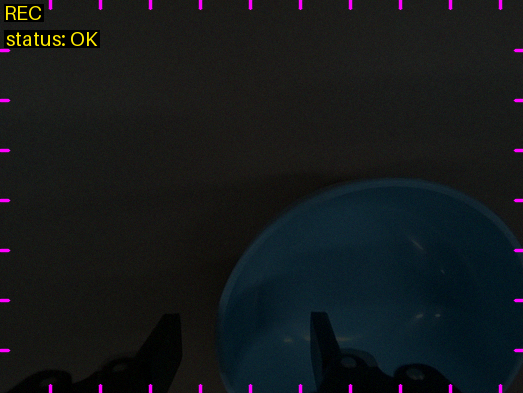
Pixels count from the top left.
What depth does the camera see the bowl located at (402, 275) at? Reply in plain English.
Judging by eye, the bowl located at (402, 275) is 18.9 centimeters from the camera.
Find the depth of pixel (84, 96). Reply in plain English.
In camera coordinates, pixel (84, 96) has a depth of 17.1 centimeters.
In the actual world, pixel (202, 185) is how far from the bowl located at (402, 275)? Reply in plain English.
Straight-line distance, pixel (202, 185) to the bowl located at (402, 275): 11.7 centimeters.
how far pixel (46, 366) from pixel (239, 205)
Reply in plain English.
The actual distance between pixel (46, 366) and pixel (239, 205) is close to 15.0 centimeters.
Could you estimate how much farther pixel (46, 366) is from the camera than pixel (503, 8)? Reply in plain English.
Subtracting the depth of pixel (503, 8) from that of pixel (46, 366) gives 4.1 centimeters.
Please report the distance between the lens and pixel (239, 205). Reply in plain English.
Along the camera's viewing axis, pixel (239, 205) is 18.6 centimeters out.
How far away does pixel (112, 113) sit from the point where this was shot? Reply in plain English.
The z-distance from the camera to pixel (112, 113) is 17.3 centimeters.
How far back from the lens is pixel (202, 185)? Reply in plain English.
The z-distance from the camera to pixel (202, 185) is 18.3 centimeters.
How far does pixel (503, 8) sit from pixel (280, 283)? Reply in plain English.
Pixel (280, 283) and pixel (503, 8) are 17.3 centimeters apart.
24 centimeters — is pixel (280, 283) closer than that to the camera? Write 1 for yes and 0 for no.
1
